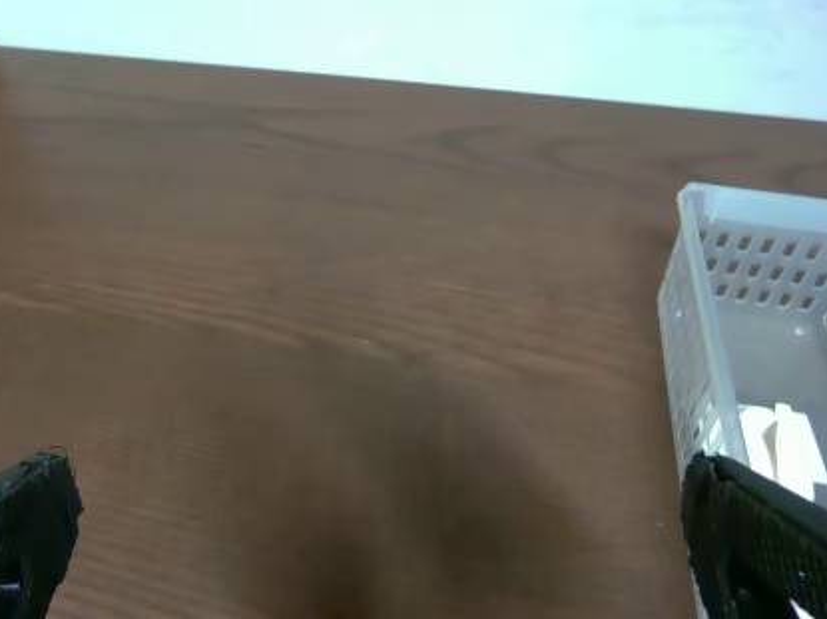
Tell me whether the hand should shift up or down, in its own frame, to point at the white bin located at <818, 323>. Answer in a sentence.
For pointing at the white bin located at <818, 323>, the required vertical shift in the gripper's frame is down.
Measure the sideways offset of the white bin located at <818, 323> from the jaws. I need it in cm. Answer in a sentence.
In the left-right direction, the white bin located at <818, 323> is displaced from the claw by 29 cm to the right.
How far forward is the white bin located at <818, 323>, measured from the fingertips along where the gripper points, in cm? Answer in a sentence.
In the pointing direction, the distance still to close between the jaws and the white bin located at <818, 323> is 28 cm.
